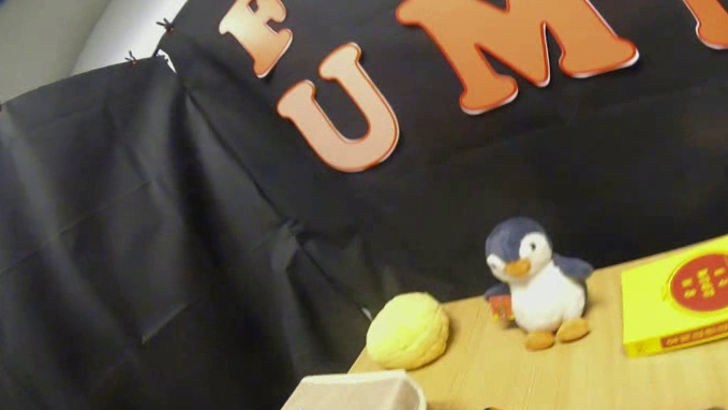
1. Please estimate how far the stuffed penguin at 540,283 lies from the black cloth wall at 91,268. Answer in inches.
Approximately 38.9 in
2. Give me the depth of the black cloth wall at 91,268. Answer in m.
Approximately 0.694 m
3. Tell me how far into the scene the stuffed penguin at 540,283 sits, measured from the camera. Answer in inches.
Approximately 17.2 in
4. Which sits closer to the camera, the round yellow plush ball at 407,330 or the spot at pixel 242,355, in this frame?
The round yellow plush ball at 407,330
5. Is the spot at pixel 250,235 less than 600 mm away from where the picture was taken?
No
